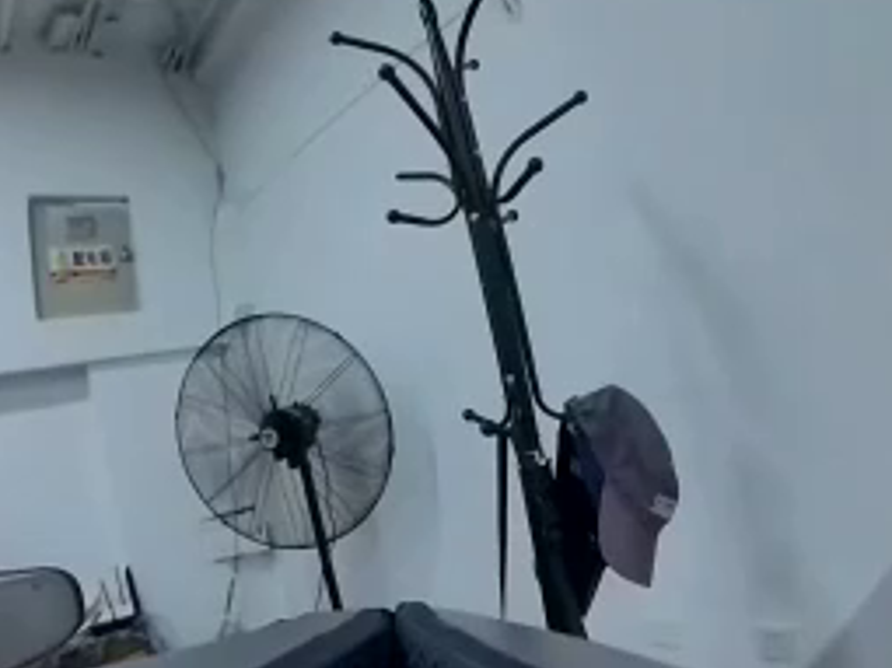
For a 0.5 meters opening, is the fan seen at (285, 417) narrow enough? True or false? False
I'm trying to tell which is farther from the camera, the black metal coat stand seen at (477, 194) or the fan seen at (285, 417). Farther: the fan
